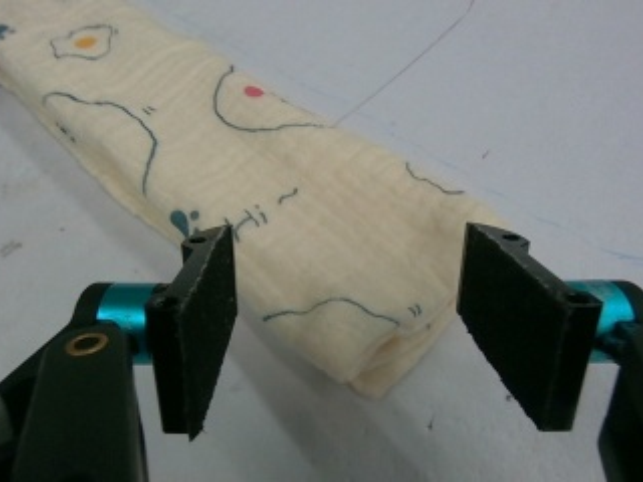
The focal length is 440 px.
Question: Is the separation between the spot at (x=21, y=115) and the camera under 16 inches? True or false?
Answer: True.

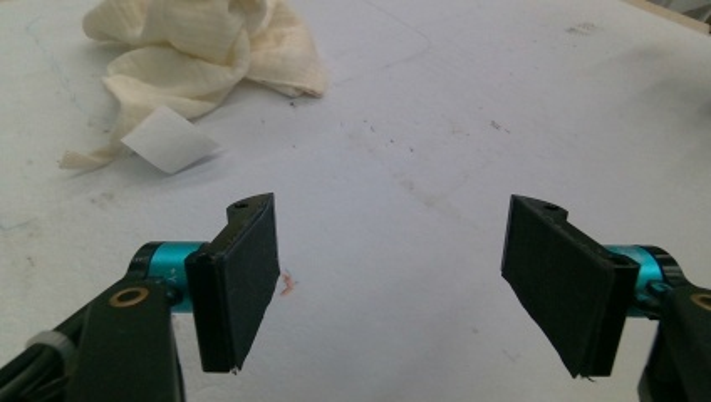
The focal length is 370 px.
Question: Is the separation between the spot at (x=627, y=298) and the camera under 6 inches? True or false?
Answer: True.

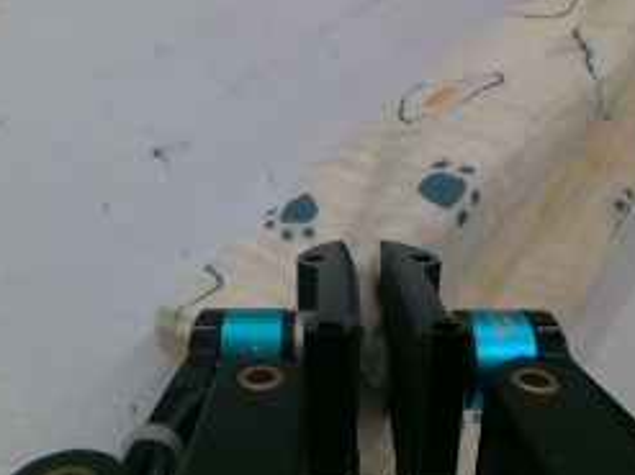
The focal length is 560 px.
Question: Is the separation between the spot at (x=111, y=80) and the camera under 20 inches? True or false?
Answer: True.

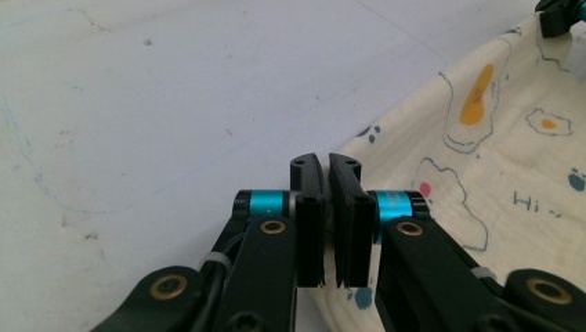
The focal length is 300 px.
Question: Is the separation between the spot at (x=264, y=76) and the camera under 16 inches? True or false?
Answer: True.

